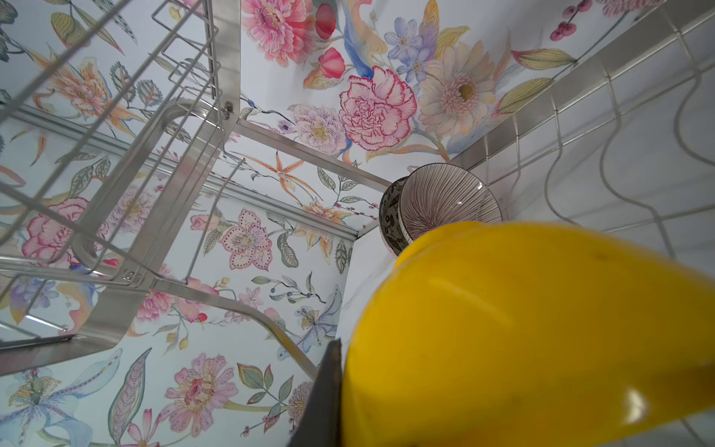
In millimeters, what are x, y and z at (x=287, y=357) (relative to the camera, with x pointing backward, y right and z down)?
(-676, -167, 359)

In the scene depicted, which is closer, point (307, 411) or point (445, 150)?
point (307, 411)

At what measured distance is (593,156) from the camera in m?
0.222

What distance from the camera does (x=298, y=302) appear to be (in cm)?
72.4

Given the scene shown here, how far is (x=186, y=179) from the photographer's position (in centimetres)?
25.5

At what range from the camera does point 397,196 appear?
0.288 m

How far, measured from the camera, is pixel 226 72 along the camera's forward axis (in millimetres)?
253

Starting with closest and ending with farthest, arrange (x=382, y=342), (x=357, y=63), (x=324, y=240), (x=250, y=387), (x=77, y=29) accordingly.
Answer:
(x=382, y=342)
(x=357, y=63)
(x=77, y=29)
(x=250, y=387)
(x=324, y=240)

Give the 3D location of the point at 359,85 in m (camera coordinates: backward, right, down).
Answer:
(-0.371, 0.016, -0.178)

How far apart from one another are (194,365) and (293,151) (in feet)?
1.874

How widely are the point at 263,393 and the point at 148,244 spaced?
572 millimetres

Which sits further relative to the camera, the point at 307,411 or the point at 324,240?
the point at 324,240

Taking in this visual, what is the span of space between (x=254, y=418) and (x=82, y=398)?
0.349 meters

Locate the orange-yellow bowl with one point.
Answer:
[542, 328]

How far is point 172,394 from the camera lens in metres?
0.566

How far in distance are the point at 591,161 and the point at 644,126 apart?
37 mm

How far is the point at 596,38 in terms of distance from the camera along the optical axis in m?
0.261

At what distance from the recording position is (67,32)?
400mm
